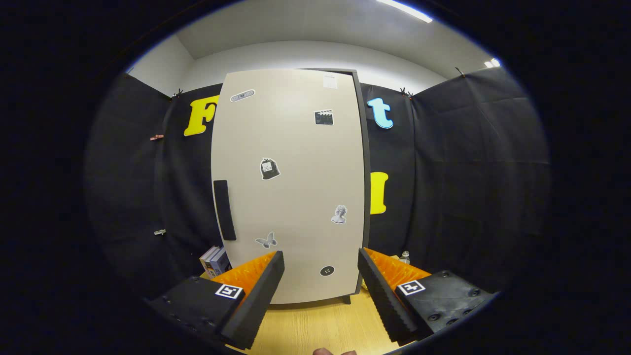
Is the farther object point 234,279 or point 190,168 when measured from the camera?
point 190,168

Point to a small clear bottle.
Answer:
[404,257]

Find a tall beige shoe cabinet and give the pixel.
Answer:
(291, 187)

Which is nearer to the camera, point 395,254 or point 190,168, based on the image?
point 190,168

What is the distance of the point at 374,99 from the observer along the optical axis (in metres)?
0.931

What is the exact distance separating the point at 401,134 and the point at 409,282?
1143mm

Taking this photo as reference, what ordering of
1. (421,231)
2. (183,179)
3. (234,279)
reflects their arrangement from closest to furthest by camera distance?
(234,279)
(183,179)
(421,231)

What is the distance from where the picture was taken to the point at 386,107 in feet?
3.106

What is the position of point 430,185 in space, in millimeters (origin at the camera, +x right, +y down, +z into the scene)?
(738, 8, 899)

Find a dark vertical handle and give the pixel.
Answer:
(224,209)

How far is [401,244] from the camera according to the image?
1039 millimetres

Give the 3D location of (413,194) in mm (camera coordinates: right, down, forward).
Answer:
(670, 82, 1016)

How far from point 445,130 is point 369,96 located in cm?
57.5

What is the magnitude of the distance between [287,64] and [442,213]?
1.596 meters

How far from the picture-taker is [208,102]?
0.719 metres

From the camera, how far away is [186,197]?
2.470 ft

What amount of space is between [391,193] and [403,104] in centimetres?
78.1

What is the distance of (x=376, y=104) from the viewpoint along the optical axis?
0.936 metres

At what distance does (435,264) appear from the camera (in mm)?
741

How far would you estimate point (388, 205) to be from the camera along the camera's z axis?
999 millimetres
